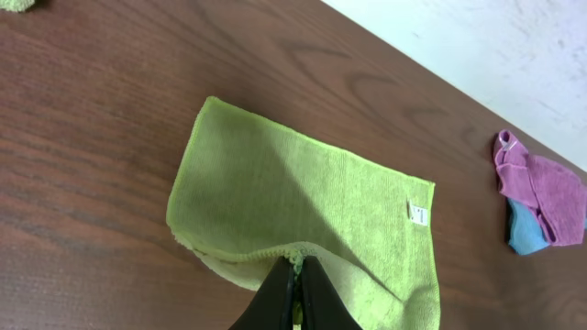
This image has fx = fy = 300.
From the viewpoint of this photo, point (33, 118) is 20 cm away.
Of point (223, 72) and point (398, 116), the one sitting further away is point (398, 116).
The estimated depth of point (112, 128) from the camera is 23 cm.
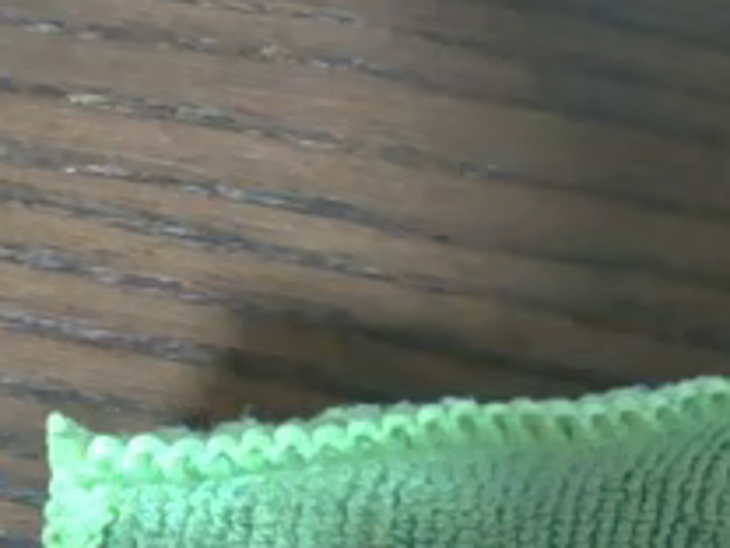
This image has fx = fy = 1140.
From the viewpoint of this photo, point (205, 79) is 11 cm away.
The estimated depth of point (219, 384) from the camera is 11 cm.
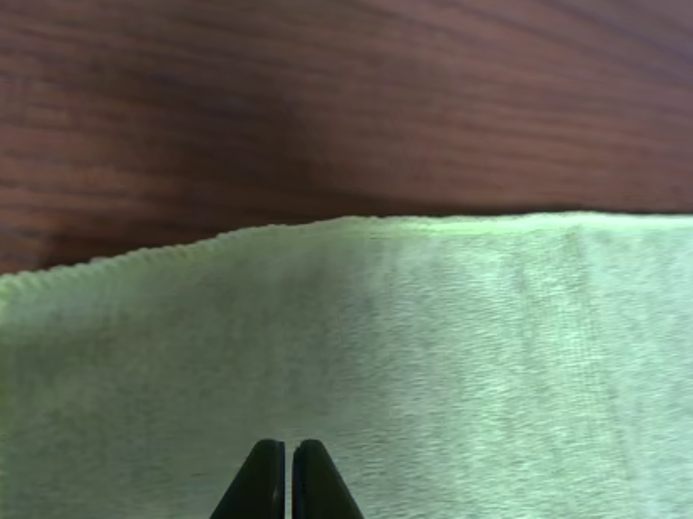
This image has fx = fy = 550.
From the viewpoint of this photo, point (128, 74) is 13 cm away.
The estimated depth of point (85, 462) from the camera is 11 cm.
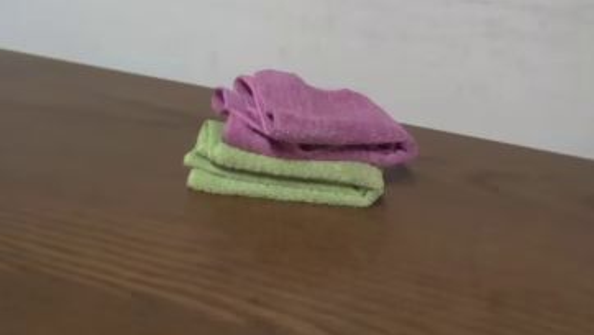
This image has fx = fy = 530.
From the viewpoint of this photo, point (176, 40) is 69 cm away.
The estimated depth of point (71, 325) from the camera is 32 cm.
